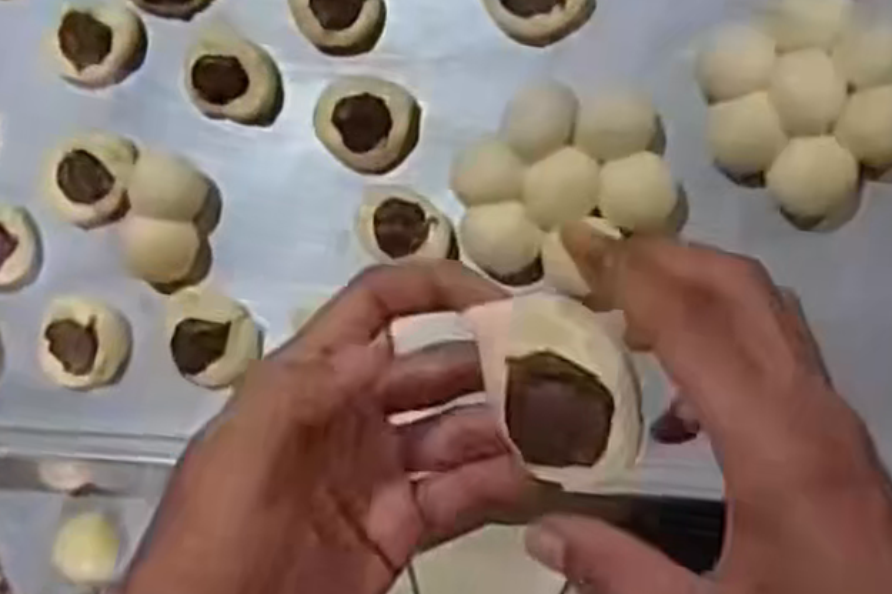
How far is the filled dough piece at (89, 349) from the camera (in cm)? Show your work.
Endpoints: (38, 343), (130, 343)
Real size ≈ 5.1 cm
Apparent size = 130 − 38 = 92 px
Focal length ≈ 1060 px
Distance from the camera = focal length × real size / apparent size = 1060 × 5.1 / 92 = 58.8 cm
